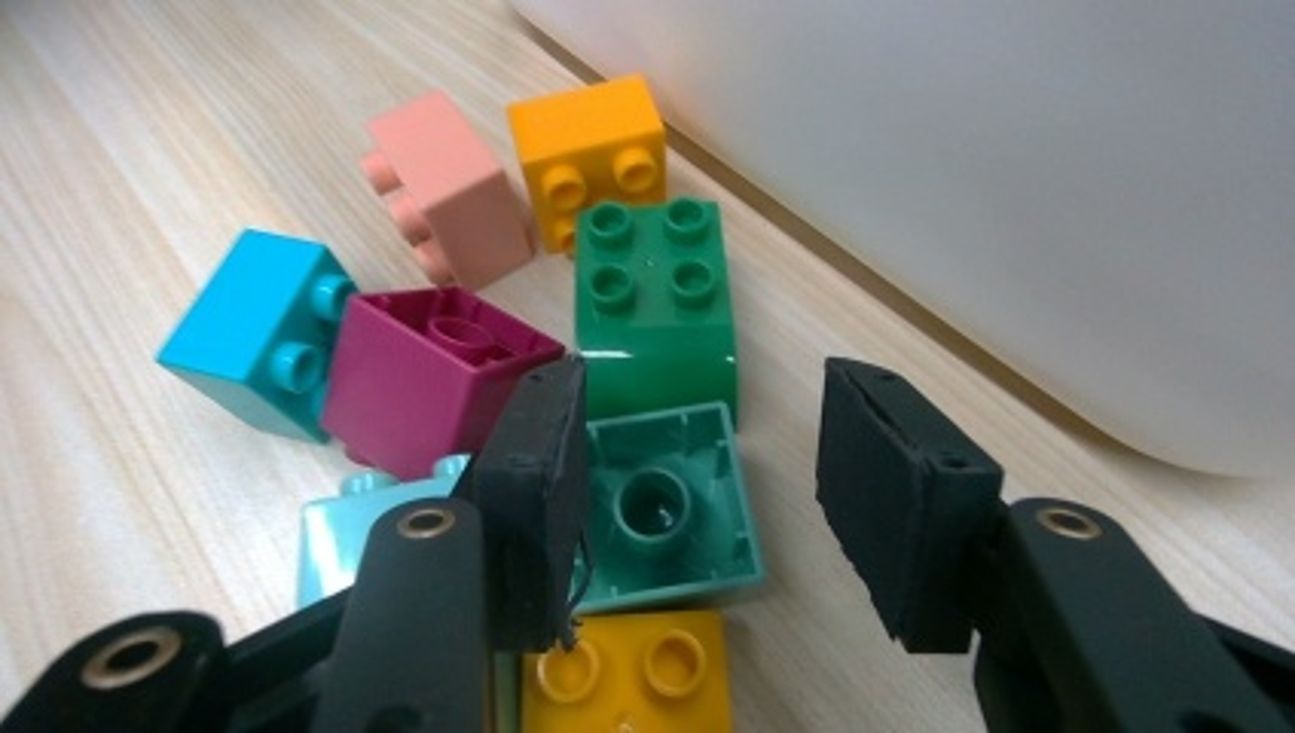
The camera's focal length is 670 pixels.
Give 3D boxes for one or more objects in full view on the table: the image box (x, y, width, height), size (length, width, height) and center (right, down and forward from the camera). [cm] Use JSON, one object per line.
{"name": "teal toy block", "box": [156, 229, 201, 214], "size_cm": [3.3, 2.4, 3.0], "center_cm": [-7.2, -0.3, 13.7]}
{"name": "teal toy block", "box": [574, 403, 190, 211], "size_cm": [3.2, 3.1, 2.1], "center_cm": [0.2, 2.7, 12.2]}
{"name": "pink toy block", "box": [363, 92, 171, 198], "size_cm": [3.2, 2.4, 3.1], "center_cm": [-4.6, -3.6, 15.2]}

